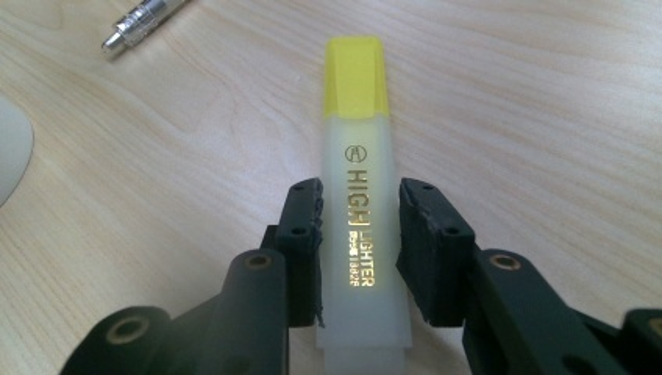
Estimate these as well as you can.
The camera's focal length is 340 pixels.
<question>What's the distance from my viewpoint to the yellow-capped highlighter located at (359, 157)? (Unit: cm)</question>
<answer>9.9 cm</answer>
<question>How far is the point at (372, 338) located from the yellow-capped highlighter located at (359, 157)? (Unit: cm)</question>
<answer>4.8 cm</answer>
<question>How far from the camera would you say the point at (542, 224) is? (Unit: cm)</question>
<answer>11.0 cm</answer>
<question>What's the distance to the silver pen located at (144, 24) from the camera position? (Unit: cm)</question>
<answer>16.7 cm</answer>
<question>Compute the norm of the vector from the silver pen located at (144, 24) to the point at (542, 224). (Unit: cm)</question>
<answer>19.5 cm</answer>
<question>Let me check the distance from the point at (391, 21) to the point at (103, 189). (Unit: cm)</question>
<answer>14.5 cm</answer>
